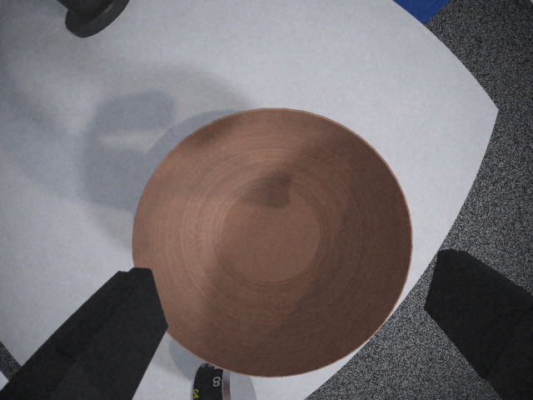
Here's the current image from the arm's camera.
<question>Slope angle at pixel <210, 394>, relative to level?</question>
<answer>approximately 60 degrees</answer>
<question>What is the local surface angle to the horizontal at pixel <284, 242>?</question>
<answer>approximately 0 degrees</answer>
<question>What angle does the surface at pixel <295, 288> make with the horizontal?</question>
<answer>approximately 38 degrees</answer>
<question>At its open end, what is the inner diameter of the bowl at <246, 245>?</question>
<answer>approximately 0.160 meters</answer>
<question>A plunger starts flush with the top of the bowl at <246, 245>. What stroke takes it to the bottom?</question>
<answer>approximately 0.070 meters</answer>
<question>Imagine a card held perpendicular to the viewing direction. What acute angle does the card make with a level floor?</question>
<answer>approximately 4 degrees</answer>
